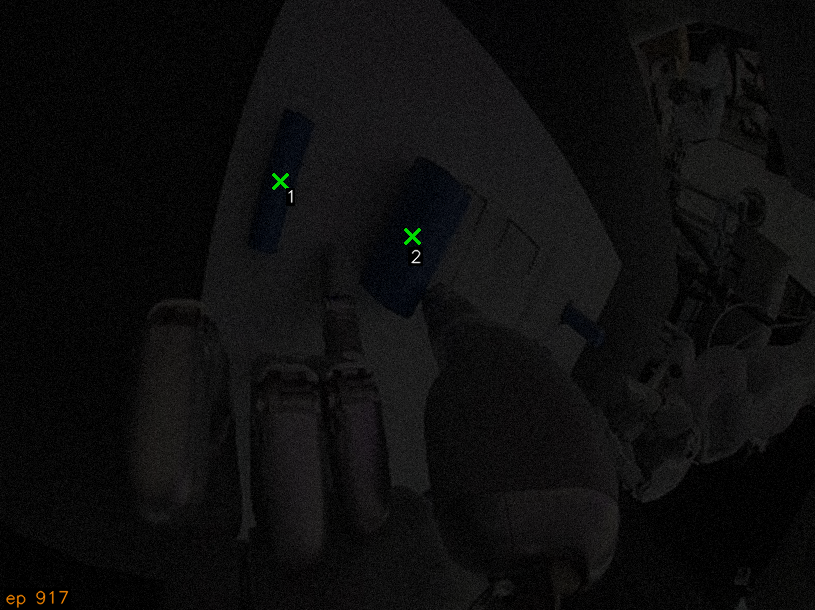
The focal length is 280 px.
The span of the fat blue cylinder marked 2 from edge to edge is 31 mm.
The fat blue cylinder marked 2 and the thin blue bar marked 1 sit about 62 mm from each other.
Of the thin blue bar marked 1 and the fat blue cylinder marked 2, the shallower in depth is the thin blue bar.
